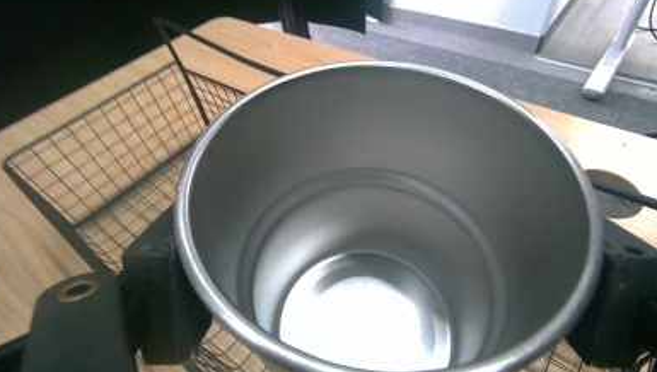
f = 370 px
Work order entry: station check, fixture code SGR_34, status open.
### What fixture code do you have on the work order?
SGR_34

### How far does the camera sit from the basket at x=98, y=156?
I'd say 37.5 cm.

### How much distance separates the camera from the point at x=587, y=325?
Around 7.0 cm.

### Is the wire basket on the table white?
No, it's black.

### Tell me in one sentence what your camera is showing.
The picture shows an empty metal cup held in a gripper above a wooden table with a wire basket on it.

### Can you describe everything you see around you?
A shiny metal cup is held between dark gripper fingers, and its open top faces me. Behind and below it, a black wire basket sits on a light wooden table. Grey carpet and a pale table or desk leg are visible in the background.

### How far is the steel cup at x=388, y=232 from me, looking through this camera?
Roughly 13.1 cm from the viewpoint.

